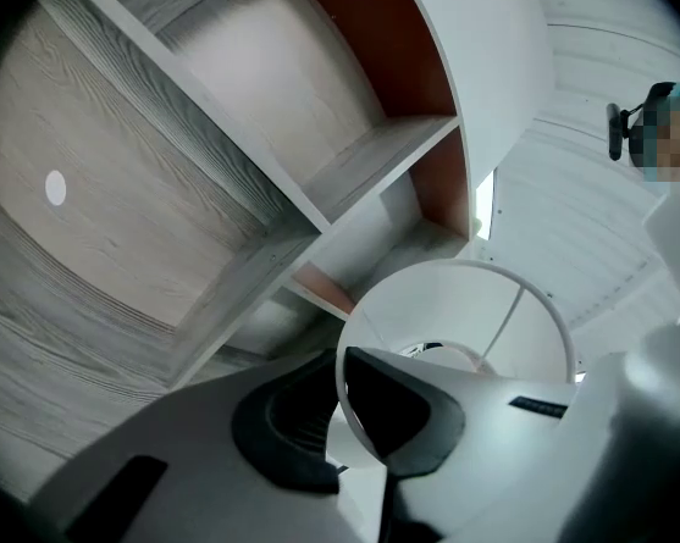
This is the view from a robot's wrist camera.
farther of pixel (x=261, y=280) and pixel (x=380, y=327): Pixel (x=261, y=280)
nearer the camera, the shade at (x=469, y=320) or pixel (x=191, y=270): The shade at (x=469, y=320)
